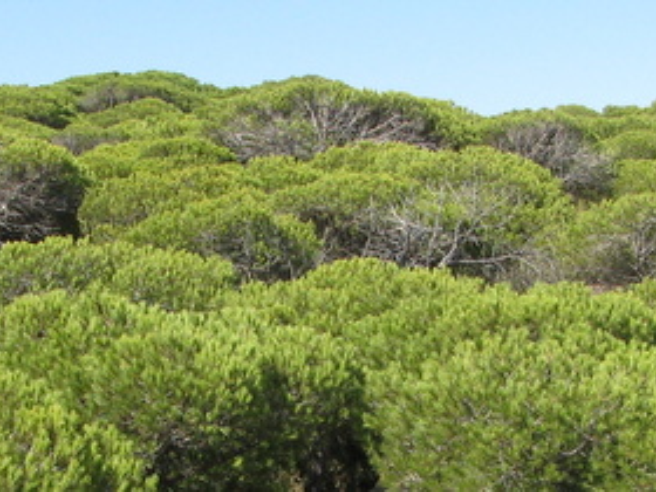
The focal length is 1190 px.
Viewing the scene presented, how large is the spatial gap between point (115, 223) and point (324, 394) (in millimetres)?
9546

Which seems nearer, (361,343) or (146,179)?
(361,343)

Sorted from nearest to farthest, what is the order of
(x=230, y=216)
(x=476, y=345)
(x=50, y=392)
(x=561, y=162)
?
1. (x=50, y=392)
2. (x=476, y=345)
3. (x=230, y=216)
4. (x=561, y=162)

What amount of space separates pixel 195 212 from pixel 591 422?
28.9 feet

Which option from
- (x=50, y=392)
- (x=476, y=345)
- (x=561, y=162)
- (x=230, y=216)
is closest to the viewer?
(x=50, y=392)

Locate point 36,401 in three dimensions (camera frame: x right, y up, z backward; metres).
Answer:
(-1.80, -0.96, -7.19)

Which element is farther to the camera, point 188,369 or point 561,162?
point 561,162

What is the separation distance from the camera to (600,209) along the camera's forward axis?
55.2 ft

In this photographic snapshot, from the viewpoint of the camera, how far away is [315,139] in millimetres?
23763

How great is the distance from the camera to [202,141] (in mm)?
22691

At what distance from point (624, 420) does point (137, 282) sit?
19.0 ft

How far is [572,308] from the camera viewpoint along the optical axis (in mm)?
9711

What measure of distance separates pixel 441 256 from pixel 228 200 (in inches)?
119

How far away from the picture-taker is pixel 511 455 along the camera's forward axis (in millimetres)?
7581

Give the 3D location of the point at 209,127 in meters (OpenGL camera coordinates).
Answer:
(-2.54, 2.51, -25.15)

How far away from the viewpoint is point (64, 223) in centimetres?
1942

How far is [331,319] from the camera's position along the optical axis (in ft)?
36.2

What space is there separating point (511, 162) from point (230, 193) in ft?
18.0

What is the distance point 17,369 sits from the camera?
8470 millimetres

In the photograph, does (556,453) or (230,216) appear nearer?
(556,453)

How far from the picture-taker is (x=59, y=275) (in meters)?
12.3

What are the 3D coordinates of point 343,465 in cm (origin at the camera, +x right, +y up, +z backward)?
(10, -172, -948)

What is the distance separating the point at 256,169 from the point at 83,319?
1120cm
